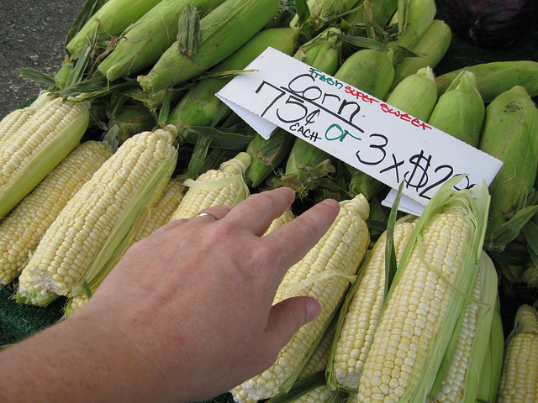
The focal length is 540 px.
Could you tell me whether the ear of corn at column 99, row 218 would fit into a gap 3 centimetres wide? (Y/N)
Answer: N
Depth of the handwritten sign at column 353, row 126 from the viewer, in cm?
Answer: approximately 46 centimetres
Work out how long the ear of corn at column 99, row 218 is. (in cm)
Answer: approximately 18 centimetres
